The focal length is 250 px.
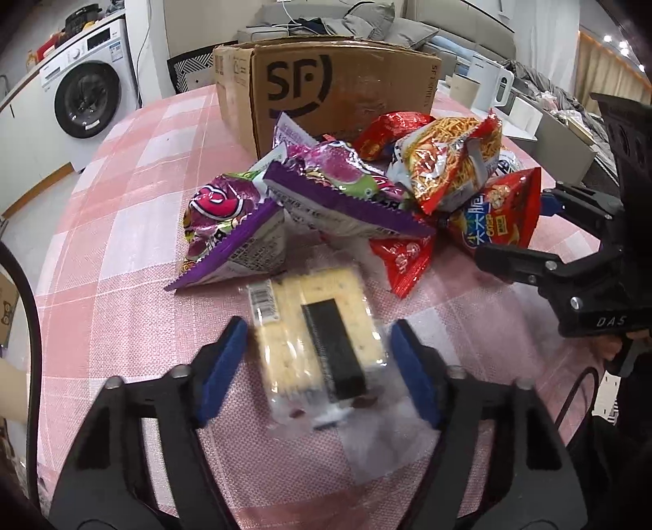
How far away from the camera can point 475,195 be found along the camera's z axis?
12.5cm

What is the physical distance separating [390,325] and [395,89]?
207mm

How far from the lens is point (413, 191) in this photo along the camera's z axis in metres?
0.118

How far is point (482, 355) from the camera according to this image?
4.60 inches

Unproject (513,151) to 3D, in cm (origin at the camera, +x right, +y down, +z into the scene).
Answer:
(31.8, -17.0, 29.3)

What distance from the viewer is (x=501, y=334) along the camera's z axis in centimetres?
12.4

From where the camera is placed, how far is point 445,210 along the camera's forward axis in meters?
0.131

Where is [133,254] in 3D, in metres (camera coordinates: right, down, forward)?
(-0.138, -0.001, 0.149)

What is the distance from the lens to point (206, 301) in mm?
133

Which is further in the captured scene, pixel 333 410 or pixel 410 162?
pixel 410 162

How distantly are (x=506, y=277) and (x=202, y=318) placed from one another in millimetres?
172

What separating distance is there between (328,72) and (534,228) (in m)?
0.185

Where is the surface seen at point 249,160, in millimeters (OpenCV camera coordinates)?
(-65, -89, 217)

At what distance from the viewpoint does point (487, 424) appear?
0.091m

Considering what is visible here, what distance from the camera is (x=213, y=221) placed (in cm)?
10.6

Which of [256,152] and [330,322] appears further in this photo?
[256,152]

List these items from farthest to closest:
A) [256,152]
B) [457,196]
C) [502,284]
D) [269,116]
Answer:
[256,152] > [269,116] > [502,284] > [457,196]

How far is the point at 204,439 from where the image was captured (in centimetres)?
8.7

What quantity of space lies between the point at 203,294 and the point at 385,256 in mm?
107

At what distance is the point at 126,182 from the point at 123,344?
18.5 cm

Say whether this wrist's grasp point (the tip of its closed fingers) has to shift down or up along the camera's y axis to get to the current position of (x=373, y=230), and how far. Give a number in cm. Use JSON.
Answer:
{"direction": "up", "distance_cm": 4.7}

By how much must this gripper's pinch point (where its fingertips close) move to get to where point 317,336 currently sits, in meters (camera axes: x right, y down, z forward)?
(0.000, 0.000, -0.026)

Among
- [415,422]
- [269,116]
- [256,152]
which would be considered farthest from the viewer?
[256,152]

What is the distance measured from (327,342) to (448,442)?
0.218 ft

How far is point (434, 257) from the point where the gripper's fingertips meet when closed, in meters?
0.089

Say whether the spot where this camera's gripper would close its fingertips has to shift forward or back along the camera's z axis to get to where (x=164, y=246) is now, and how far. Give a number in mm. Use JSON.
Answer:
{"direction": "forward", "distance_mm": 25}
